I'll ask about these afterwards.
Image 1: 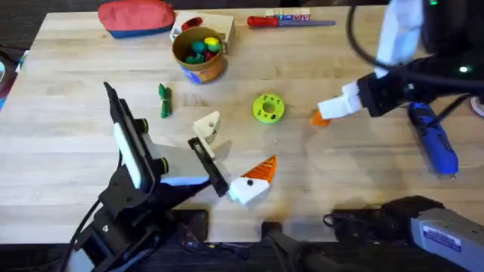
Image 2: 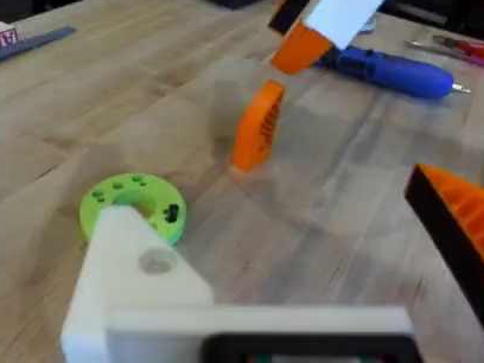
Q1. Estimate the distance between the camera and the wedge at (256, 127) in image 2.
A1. about 417 millimeters

